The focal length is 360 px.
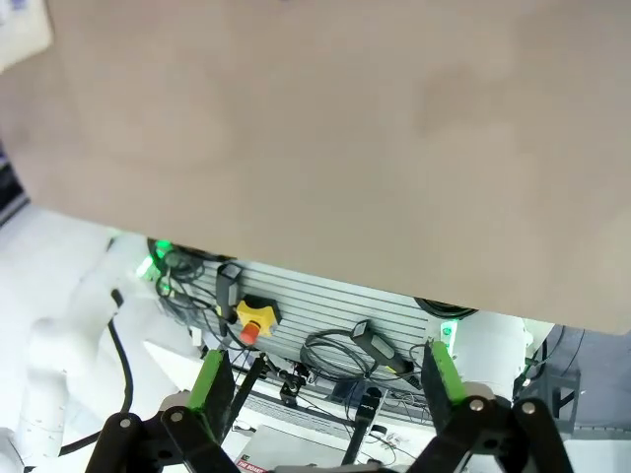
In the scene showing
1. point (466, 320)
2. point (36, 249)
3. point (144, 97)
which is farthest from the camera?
point (36, 249)

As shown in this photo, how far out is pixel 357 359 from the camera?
83.4cm

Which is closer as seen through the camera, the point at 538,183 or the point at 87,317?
the point at 538,183

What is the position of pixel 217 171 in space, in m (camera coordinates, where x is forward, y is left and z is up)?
(0.403, 0.116, 0.086)

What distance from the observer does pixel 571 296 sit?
33.2 centimetres

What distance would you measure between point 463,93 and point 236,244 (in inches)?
13.63

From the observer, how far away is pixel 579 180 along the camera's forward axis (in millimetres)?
253

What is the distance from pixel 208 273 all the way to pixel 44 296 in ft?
4.247

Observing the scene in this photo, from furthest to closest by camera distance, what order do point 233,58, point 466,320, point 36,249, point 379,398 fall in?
1. point 36,249
2. point 379,398
3. point 466,320
4. point 233,58

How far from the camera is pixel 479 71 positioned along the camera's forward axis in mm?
234

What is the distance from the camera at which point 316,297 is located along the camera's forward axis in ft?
2.393

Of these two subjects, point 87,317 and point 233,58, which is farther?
point 87,317

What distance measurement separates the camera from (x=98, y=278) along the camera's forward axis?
2.298 feet

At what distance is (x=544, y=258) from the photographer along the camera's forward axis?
31.8 centimetres

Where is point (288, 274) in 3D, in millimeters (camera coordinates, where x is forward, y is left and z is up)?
(712, 55, -59)

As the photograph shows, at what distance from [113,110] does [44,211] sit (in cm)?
155.8

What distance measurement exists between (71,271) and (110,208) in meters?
1.388

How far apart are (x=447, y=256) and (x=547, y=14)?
259 millimetres

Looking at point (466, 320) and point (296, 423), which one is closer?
point (466, 320)

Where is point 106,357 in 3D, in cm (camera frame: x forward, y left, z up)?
(189.3, 130.3, -69.9)

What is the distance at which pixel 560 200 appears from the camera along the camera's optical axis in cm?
27.3

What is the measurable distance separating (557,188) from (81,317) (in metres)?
0.826

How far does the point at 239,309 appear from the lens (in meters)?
0.764
